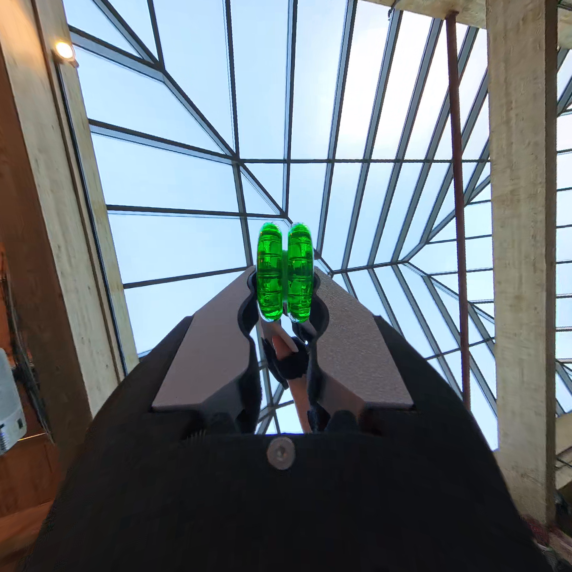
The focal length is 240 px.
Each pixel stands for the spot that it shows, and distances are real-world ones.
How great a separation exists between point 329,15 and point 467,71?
2.904 metres

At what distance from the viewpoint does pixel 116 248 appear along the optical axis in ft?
8.670

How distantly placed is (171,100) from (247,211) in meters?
1.678

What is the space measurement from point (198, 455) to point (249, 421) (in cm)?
60.2

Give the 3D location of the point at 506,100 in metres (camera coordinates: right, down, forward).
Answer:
(2.722, -2.285, 2.957)

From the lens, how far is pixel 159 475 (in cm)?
4.7

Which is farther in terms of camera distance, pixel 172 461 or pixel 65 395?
pixel 65 395

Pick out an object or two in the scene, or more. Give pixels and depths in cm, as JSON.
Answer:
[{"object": "translucent green yoyo", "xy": [284, 272], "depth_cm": 11.7}, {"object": "black strap", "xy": [293, 365], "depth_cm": 22.8}]

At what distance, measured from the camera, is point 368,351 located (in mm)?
78

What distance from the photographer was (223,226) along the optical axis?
3649 millimetres

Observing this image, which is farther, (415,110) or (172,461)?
(415,110)

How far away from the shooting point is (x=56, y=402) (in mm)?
1458

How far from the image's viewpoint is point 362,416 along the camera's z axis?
0.208ft

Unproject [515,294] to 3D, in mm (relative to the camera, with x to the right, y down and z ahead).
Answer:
(3056, 109, 3190)

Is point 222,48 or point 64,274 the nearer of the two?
point 64,274

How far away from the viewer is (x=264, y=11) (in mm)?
3003

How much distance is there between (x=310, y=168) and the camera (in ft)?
14.019

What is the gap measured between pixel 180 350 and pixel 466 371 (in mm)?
5277
